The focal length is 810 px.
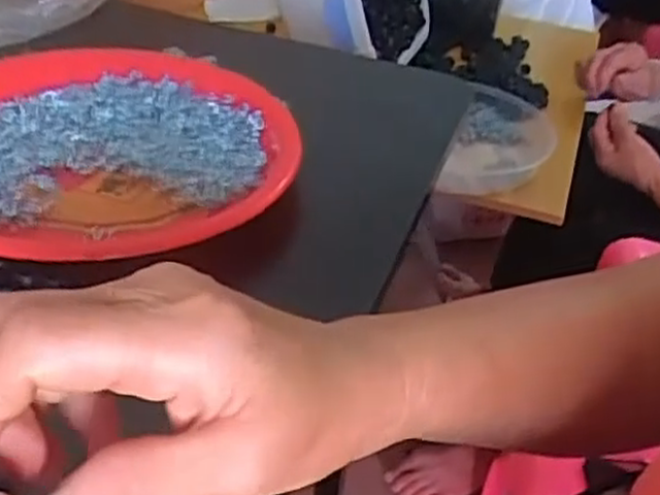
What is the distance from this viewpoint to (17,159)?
1.578ft

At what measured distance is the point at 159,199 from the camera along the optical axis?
18.28 inches

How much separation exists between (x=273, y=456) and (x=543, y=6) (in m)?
1.456

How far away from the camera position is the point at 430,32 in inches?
47.20

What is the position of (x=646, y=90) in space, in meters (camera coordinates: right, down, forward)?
(0.444, -0.220, 1.129)

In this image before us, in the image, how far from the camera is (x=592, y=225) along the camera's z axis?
1.021 meters

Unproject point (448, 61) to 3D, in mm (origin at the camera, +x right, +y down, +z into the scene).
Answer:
(172, -268, 1180)

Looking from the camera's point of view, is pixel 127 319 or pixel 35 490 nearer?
pixel 127 319

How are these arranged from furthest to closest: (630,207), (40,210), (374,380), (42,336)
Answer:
(630,207), (40,210), (374,380), (42,336)

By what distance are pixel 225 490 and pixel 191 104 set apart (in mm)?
357

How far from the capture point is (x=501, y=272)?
101.9 cm

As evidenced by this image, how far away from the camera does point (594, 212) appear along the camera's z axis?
3.367ft

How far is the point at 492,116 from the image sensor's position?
1.023 meters

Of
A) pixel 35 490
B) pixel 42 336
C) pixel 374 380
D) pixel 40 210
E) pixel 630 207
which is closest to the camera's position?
pixel 42 336

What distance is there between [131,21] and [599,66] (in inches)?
25.75

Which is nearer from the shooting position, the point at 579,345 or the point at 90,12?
the point at 579,345

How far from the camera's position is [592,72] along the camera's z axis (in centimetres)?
107.8

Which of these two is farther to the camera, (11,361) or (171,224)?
(171,224)

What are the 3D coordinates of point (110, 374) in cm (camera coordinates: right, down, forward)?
(-5.7, 3.4, 21.4)

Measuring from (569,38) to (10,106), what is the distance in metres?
1.067

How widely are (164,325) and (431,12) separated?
1081 millimetres

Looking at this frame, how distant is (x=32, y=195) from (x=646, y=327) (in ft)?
1.067

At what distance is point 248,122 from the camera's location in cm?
52.1
